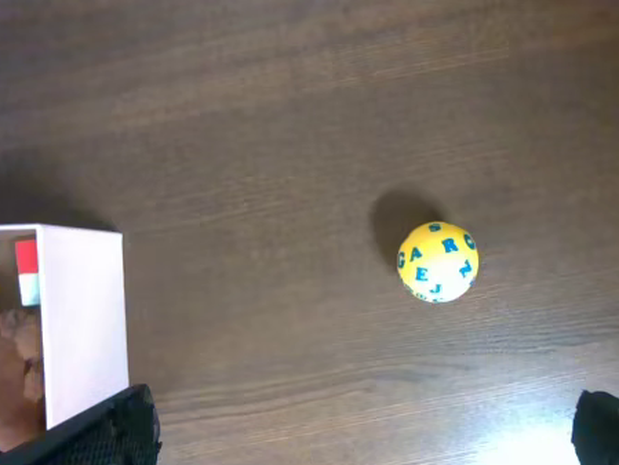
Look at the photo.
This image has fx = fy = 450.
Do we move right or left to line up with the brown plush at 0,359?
left
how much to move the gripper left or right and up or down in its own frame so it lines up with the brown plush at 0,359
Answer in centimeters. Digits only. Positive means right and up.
[-27.4, -13.9]
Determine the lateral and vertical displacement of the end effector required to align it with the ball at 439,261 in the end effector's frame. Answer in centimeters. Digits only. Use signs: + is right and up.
[4.9, -8.1]
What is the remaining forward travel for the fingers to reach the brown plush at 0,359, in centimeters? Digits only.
18.7
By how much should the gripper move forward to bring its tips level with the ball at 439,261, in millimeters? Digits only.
235
